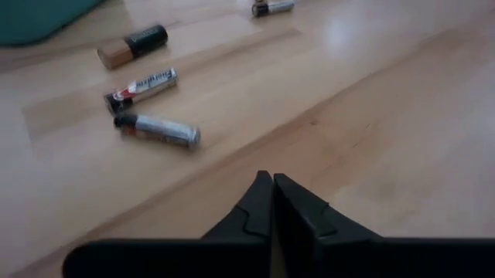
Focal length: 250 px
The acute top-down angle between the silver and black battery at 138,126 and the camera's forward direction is 80 deg.
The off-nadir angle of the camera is 40 deg.
